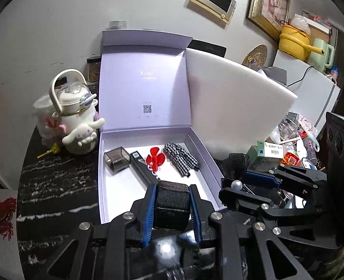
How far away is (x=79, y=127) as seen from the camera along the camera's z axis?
24.6cm

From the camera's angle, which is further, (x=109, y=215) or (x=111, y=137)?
(x=111, y=137)

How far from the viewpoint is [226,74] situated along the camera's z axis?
273mm

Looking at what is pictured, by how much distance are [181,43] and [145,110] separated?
0.688 ft

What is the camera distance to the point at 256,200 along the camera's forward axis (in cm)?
11.0

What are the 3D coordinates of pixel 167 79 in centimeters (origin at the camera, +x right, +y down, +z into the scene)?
(-1.0, -15.1, 34.5)

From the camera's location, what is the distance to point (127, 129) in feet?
1.045

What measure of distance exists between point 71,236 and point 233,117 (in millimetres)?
347

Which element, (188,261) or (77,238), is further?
(188,261)

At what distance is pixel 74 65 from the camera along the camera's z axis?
36.8cm

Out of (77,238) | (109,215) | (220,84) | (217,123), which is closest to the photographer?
(77,238)

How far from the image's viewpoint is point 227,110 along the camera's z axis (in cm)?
31.6

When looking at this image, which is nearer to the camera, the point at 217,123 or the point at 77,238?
the point at 77,238

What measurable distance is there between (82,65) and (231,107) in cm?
48.4

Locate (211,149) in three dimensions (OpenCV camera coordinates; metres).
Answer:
(0.103, 0.024, 0.372)

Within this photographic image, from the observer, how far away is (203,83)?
32.3 centimetres

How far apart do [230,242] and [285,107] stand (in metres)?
0.334

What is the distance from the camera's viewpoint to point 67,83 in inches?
8.99

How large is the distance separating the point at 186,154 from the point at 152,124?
107mm

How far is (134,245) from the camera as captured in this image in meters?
0.062

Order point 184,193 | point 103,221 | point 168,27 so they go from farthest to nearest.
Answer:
1. point 168,27
2. point 103,221
3. point 184,193

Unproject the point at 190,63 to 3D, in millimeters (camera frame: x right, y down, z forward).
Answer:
(49, -204, 348)

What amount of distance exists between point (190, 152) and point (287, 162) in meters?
0.356
